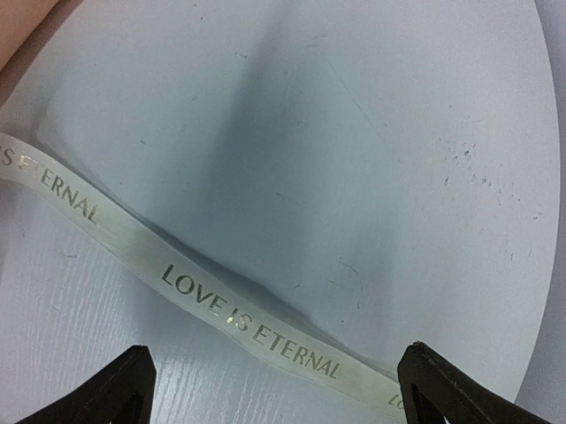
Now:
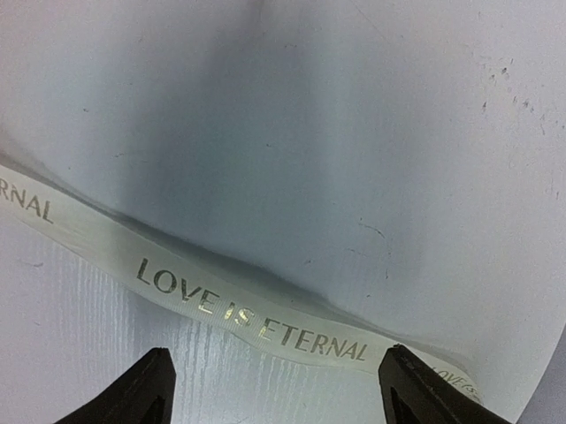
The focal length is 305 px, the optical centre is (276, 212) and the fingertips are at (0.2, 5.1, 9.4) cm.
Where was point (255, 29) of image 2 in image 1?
[277, 107]
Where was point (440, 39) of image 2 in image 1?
[415, 126]
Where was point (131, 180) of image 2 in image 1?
[169, 202]
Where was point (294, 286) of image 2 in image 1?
[284, 304]
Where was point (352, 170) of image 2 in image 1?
[338, 219]
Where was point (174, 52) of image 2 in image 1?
[217, 114]
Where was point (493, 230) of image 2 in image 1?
[451, 279]
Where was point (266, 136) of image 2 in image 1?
[277, 187]
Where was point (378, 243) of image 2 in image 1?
[353, 279]
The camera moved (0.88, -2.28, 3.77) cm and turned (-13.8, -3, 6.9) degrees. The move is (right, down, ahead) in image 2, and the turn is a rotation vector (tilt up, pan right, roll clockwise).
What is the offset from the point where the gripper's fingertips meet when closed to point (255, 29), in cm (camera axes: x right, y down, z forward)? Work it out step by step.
Same point in image 1: (277, 107)
Lens distortion: too large to triangulate
Depth by eye ≈ 11.2 cm
Right of the camera ≈ -0.9 cm
Down from the camera ≈ -7.7 cm
From the fingertips = (right, down, depth) - fingertips = (-0.9, -7.7, 11.2) - (0.2, 5.1, 9.4) = (-1.1, -12.8, 1.8) cm
Between the fingers? no
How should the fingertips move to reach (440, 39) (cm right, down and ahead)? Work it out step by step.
Same point in image 1: (415, 126)
Lens distortion: too large to triangulate
Depth by eye ≈ 12.3 cm
Right of the camera ≈ 8.4 cm
Down from the camera ≈ -8.9 cm
From the fingertips = (right, down, depth) - fingertips = (8.4, -8.9, 12.3) - (0.2, 5.1, 9.4) = (8.2, -14.0, 2.9) cm
Between the fingers? no
